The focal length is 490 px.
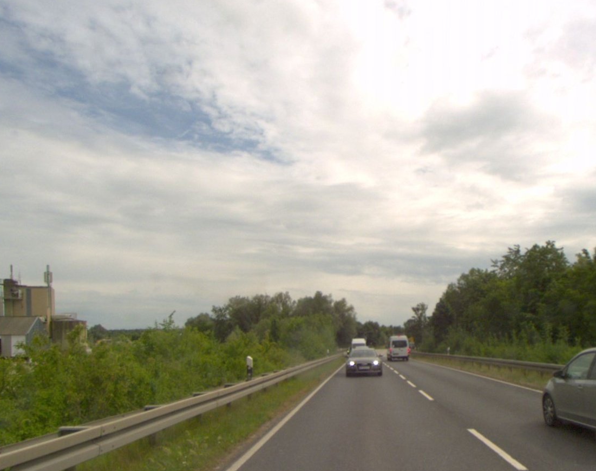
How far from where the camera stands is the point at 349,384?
2028cm

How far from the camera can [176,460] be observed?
6050mm

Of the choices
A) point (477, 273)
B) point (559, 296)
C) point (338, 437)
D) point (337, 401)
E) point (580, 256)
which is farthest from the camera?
point (477, 273)

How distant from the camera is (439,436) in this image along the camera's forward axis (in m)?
8.02

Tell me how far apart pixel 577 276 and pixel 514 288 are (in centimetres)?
1018

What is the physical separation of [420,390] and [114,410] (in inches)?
427

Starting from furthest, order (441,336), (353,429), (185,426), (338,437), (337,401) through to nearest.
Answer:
(441,336) → (337,401) → (353,429) → (338,437) → (185,426)

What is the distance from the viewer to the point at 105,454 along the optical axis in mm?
5000

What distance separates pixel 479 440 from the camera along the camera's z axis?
7.52 metres

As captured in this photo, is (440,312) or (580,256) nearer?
(580,256)

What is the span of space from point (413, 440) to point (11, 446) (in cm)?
616

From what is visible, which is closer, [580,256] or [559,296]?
[559,296]

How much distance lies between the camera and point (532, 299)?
138ft

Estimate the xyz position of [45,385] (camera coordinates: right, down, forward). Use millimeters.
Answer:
(-4256, 2573, 8665)

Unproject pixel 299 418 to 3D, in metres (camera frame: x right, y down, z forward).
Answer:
(0.05, 4.17, 10.85)

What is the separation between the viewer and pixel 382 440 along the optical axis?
7805 millimetres

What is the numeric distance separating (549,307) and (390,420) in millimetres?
33177

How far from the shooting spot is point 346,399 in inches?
573

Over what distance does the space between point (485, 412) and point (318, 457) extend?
5676mm

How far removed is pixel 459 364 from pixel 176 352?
20.6 meters

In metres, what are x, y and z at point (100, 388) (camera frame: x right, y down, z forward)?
(-3.47, 2.75, 8.93)

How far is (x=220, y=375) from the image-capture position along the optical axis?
16.5 metres

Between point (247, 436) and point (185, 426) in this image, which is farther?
point (247, 436)
